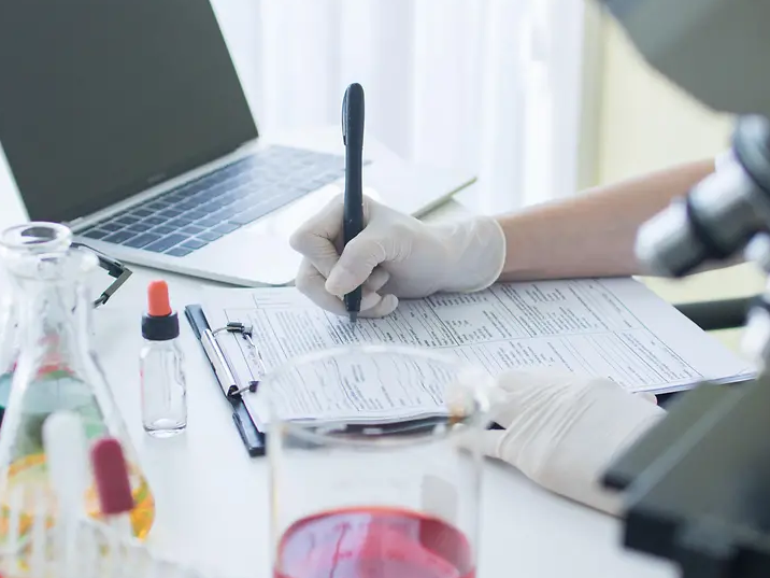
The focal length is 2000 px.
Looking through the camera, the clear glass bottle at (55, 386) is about 86.9cm away.
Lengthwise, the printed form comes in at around 28.1cm.
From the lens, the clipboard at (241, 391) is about 102.2cm away.
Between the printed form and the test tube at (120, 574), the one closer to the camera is the test tube.
